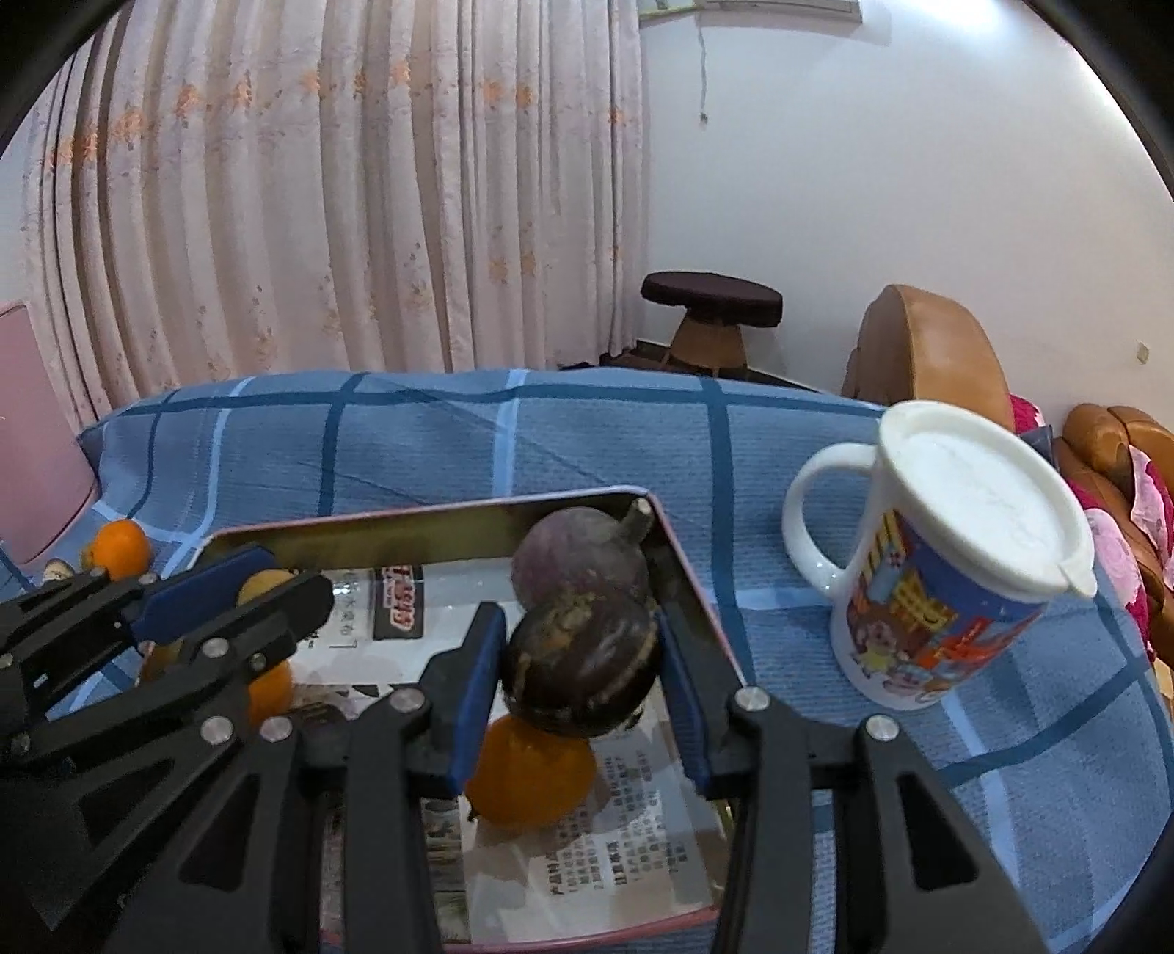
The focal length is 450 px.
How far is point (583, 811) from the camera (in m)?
0.118
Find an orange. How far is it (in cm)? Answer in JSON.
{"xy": [532, 776], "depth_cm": 10.2}
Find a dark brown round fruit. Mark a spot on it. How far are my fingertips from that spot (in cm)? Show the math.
Where the fingertips would meet: at (576, 626), depth ≈ 12.9 cm
Dark brown round fruit: at (580, 664), depth ≈ 9.5 cm
Forward = object depth − fingertip depth = 9.5 − 12.9 = -3.4 cm
Right of the fingertips ≈ 0.1 cm
Down from the fingertips ≈ -0.1 cm
Straight-line distance = √(forward² + right² + down²) = √((-3.4)² + 0.1² + (-0.1)²) = 3.4 cm
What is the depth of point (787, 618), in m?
0.180
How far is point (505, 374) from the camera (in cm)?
24.2
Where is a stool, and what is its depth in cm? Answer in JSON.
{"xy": [719, 303], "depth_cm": 159.6}
